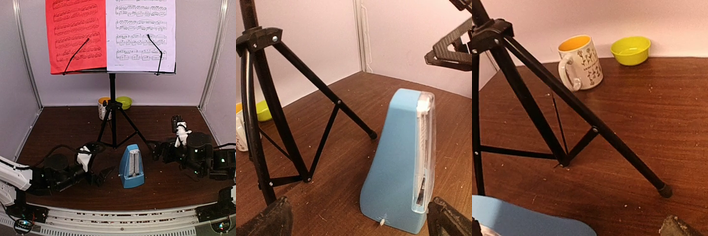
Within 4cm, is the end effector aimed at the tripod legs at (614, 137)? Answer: No.
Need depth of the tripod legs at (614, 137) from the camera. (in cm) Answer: 25cm.
